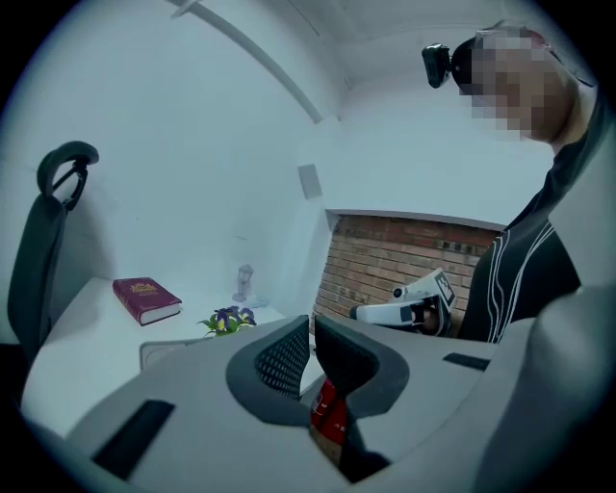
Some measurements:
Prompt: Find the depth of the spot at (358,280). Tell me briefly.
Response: Along the camera's viewing axis, the spot at (358,280) is 33.3 inches out.

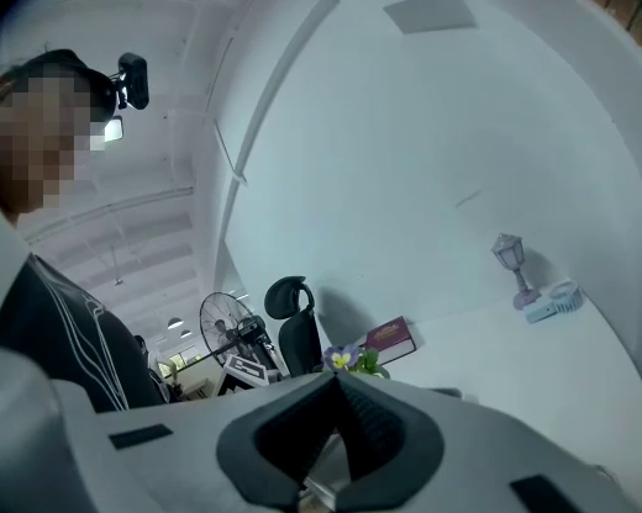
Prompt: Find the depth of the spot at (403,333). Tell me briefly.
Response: Along the camera's viewing axis, the spot at (403,333) is 18.8 inches out.

